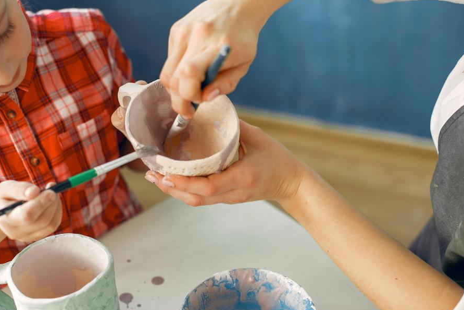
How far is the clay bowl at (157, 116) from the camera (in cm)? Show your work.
Endpoints: (121, 130), (239, 129)
Physical size ≈ 16.4 cm
Size in pixels = √((239 − 121)² + (130 − 129)²) = 118 px
Focal length ≈ 500 px
Depth = focal length × physical size / size in pixels = 500 × 16.4 / 118 = 69.5 cm
